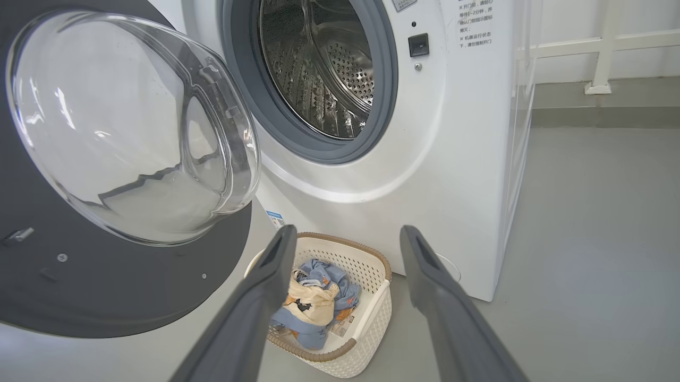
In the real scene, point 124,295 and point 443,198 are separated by 14.7in, point to point.
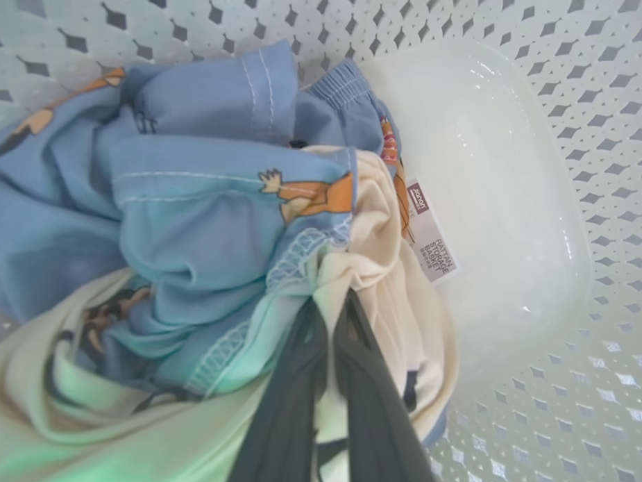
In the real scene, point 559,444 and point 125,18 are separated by 9.5in, point to point.
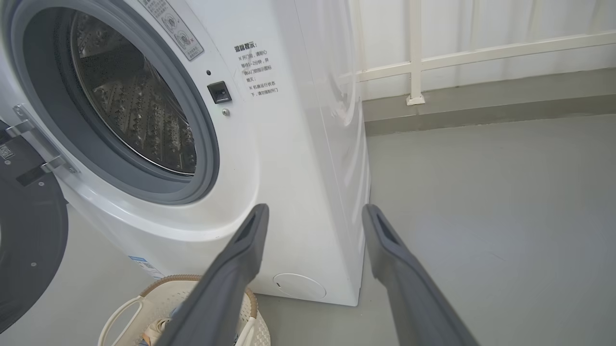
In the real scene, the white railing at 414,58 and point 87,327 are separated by 49.0in, point to point.
